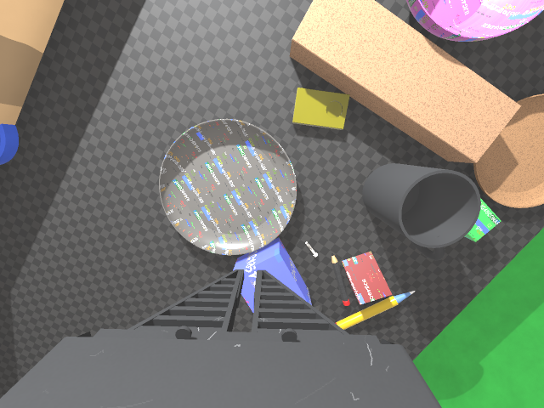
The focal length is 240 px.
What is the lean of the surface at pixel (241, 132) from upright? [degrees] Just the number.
59
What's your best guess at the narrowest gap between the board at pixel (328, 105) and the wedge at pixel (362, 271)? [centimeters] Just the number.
19
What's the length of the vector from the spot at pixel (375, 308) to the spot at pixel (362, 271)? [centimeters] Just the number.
7
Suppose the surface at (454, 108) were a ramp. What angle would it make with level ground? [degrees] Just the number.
0
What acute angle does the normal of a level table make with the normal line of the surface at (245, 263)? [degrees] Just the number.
90
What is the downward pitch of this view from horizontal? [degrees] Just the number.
77
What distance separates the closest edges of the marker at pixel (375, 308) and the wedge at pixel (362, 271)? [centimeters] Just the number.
3
